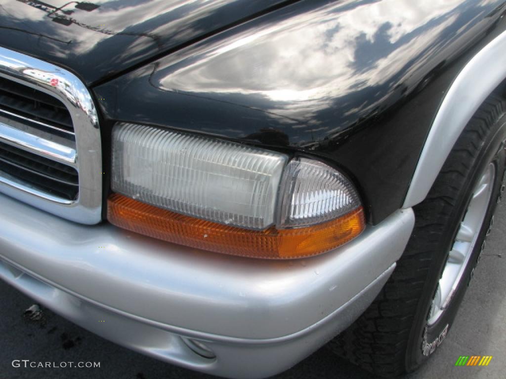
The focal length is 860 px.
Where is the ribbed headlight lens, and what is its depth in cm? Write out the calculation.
Position in the image: (229, 196)
Opposite edges: (113, 173), (362, 222)
Size in the image = √((362 - 113)² + (222 - 173)²) = 254 px
True size ≈ 45.3 cm
Depth = focal length · true size / size in the image = 860 · 45.3 / 254 = 153.4 cm
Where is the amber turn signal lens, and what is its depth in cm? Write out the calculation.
Position in the image: (232, 234)
Opposite edges: (109, 219), (356, 236)
Size in the image = √((356 - 109)² + (236 - 219)²) = 248 px
True size ≈ 44.7 cm
Depth = focal length · true size / size in the image = 860 · 44.7 / 248 = 155.0 cm
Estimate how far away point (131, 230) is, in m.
1.612
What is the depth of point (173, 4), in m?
1.687
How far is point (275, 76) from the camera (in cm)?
155.5
